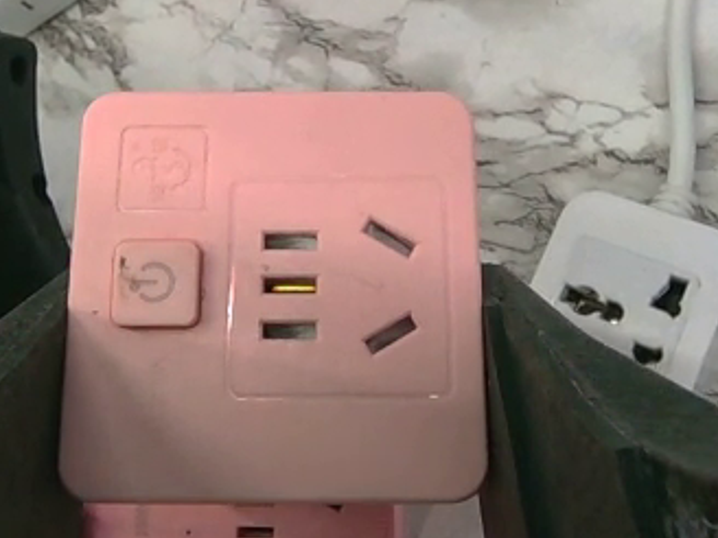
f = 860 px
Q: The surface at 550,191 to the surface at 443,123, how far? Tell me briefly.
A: About 6.5 in apart.
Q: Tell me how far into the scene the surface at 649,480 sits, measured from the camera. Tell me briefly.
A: It's about 2.9 in away.
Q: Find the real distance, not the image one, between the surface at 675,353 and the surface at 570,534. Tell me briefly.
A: Approximately 5.5 in.
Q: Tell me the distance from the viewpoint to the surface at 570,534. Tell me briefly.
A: Depth: 3.8 in.
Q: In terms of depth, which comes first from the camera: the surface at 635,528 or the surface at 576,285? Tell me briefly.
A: Looks like the surface at 635,528.
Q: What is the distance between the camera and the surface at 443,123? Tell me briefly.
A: Estimated at 4.8 in.
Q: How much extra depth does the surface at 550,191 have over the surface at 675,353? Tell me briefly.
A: 2.2 in.
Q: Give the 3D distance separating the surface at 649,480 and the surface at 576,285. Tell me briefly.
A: They're about 6.6 in apart.
